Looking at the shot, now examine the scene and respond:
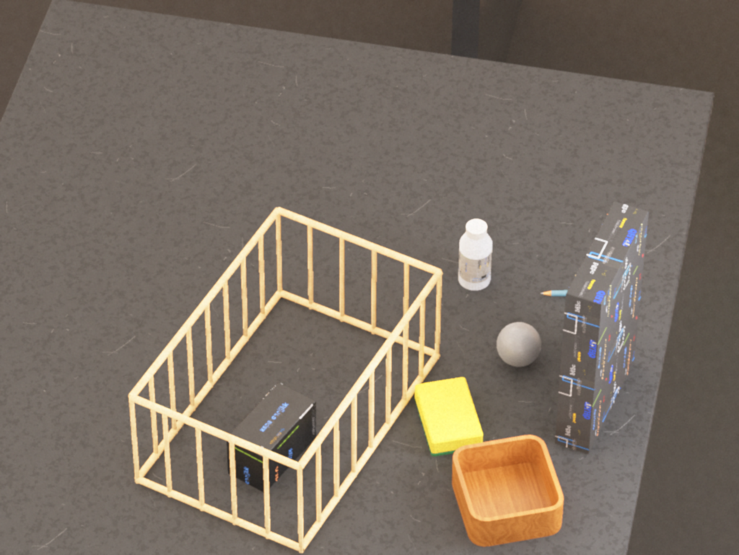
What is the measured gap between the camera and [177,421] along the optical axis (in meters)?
4.338

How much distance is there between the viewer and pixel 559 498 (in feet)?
13.729

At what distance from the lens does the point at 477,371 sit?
4418mm

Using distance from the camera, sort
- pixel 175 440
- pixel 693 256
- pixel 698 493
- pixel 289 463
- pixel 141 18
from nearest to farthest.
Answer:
pixel 289 463
pixel 175 440
pixel 141 18
pixel 698 493
pixel 693 256

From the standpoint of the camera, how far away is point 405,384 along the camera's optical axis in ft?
14.239

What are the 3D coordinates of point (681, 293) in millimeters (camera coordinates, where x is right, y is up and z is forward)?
(584, -29, 5773)

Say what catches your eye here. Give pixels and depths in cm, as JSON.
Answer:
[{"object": "bin", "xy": [507, 491], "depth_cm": 426.0}, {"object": "bottle", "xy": [475, 256], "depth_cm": 447.8}]

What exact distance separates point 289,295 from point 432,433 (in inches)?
13.73

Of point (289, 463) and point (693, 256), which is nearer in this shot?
point (289, 463)

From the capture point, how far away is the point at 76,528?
165.90 inches

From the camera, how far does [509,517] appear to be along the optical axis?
13.651ft

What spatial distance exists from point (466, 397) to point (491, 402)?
0.167 ft

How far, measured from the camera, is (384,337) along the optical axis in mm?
4457

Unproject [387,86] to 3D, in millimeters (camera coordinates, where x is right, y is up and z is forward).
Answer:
(29, 299, 4833)

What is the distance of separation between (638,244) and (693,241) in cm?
167.6

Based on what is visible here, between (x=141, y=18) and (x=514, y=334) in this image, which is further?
(x=141, y=18)

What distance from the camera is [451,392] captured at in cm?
434.9

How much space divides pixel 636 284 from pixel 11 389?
35.45 inches
